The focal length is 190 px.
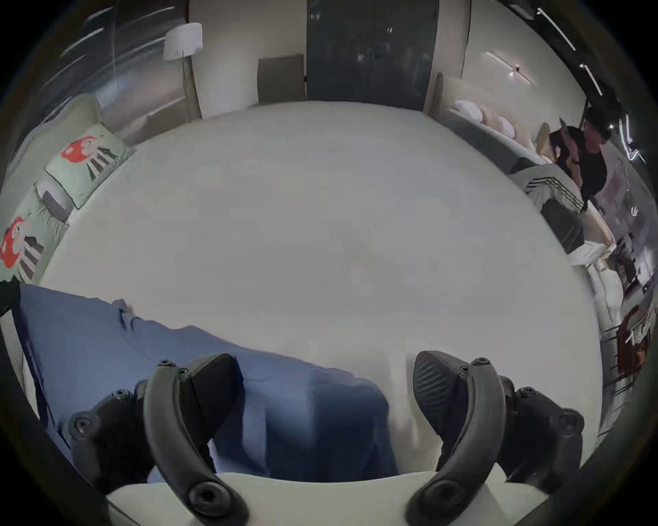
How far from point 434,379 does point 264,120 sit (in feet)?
2.21

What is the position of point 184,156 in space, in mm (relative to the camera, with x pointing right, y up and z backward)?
(-347, 259, -336)

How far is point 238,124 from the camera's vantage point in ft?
1.52

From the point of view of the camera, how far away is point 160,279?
14.9 cm

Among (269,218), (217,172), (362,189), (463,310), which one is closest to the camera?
(463,310)

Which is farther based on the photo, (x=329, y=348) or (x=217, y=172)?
(x=217, y=172)

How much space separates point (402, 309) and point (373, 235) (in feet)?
0.26

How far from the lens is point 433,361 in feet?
0.26

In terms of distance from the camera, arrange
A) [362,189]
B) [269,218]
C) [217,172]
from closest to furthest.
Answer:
[269,218] < [362,189] < [217,172]

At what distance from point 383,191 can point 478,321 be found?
0.607 feet

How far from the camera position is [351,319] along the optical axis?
138mm

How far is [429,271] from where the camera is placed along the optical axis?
0.16 metres

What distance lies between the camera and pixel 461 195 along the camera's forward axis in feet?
0.82

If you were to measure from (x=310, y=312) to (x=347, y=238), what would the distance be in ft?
0.27

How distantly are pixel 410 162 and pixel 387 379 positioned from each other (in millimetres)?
336

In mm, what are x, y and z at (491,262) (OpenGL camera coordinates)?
(186, 2, -173)

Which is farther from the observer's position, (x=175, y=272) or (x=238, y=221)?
(x=238, y=221)

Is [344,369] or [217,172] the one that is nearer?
[344,369]

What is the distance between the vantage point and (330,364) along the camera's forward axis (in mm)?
119

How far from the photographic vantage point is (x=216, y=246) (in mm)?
174

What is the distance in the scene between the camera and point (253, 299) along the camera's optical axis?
0.14 meters

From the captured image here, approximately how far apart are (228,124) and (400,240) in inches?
26.33

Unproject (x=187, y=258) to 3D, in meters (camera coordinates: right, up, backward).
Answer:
(-0.145, 0.006, -0.165)
